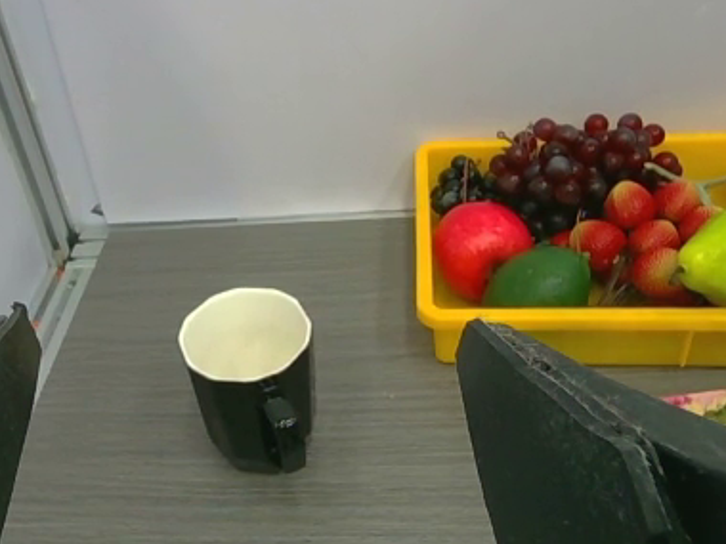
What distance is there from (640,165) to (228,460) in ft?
1.326

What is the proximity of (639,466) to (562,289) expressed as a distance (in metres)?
0.479

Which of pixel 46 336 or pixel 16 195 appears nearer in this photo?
pixel 46 336

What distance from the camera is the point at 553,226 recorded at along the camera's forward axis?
643 millimetres

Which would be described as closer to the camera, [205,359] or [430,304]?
[205,359]

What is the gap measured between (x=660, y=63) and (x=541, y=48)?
0.104 meters

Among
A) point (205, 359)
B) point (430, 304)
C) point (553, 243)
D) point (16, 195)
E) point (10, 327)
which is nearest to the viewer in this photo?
point (10, 327)

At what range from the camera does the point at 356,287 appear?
0.662m

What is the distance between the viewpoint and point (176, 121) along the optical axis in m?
0.702

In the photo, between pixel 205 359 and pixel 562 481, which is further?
pixel 205 359

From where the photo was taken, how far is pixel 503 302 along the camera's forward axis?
0.568 m

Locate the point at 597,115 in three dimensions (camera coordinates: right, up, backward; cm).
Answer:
(20.2, 13.7, -67.8)

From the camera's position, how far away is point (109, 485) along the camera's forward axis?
507mm

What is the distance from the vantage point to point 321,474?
0.511 m

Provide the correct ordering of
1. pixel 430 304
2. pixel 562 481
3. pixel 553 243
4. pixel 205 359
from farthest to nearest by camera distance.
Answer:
pixel 553 243 > pixel 430 304 > pixel 205 359 > pixel 562 481

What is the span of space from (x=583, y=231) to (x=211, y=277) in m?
0.320

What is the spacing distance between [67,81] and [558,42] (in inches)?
17.56

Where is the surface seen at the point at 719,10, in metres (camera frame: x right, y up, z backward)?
(0.294, 0.218, -0.653)

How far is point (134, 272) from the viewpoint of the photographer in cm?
69.4

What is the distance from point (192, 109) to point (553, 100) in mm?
332

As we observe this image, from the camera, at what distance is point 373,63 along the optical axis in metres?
0.673

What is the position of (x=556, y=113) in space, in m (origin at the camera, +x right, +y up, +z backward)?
(0.175, 0.145, -0.707)

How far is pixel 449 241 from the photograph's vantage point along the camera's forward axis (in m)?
0.609
